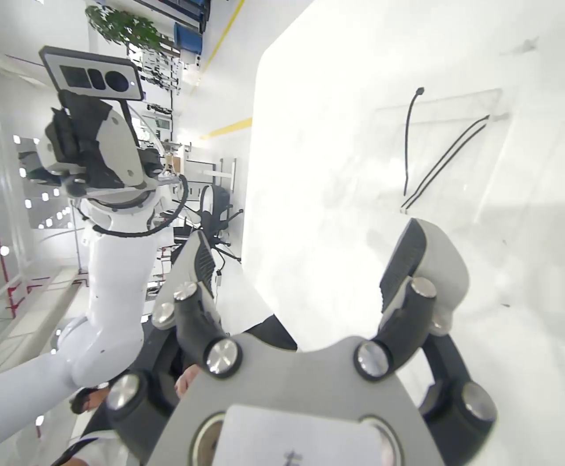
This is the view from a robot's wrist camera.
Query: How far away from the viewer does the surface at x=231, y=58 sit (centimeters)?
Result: 279.6
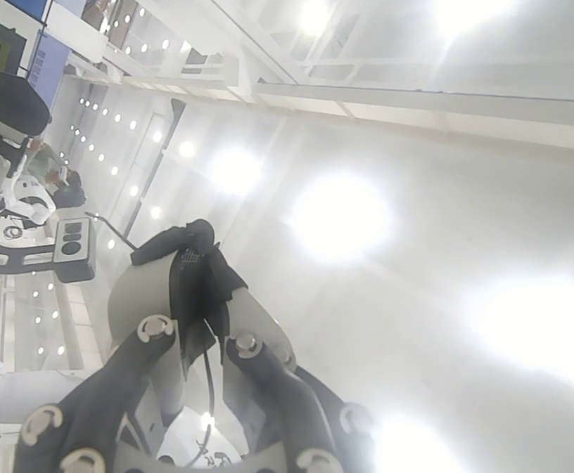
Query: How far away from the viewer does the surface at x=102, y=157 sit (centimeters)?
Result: 654.9
